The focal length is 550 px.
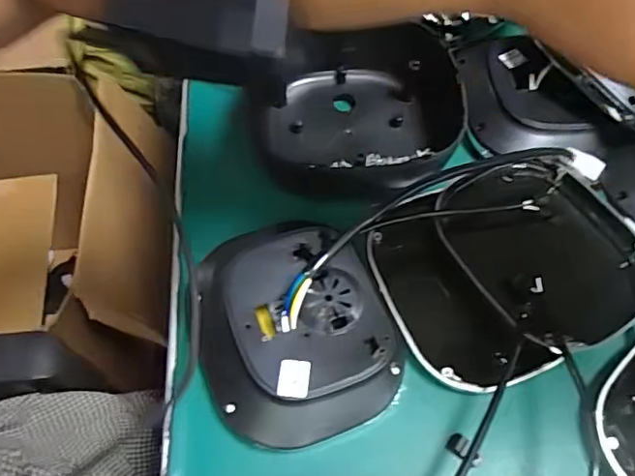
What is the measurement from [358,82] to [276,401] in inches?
10.67

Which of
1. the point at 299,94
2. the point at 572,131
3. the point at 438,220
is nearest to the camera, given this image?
the point at 438,220

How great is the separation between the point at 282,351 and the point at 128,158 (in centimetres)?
64.9

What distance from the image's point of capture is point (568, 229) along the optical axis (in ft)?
1.25

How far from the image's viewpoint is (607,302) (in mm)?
355

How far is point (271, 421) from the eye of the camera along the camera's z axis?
303mm

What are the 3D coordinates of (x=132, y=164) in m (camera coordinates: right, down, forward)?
(-0.293, -0.116, 0.874)

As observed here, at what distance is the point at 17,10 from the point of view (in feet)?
0.76

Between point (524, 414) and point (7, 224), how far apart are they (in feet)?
2.19

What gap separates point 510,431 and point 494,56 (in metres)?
0.29

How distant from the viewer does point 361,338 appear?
317 millimetres

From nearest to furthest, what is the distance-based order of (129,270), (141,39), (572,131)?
1. (141,39)
2. (572,131)
3. (129,270)

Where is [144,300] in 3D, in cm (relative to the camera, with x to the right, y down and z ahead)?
(-29.6, 10.7, 94.7)

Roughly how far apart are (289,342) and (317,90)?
8.94 inches

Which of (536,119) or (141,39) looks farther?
(536,119)

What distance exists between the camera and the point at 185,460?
316mm

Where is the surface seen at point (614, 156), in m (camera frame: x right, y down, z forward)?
(0.217, -0.060, 0.393)

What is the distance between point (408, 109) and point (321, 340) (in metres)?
0.23

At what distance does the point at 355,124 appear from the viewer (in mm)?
441

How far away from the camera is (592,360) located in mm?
336

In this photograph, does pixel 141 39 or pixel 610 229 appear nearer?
pixel 141 39

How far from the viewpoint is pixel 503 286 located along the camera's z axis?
0.37 m

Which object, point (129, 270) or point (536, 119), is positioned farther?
point (129, 270)
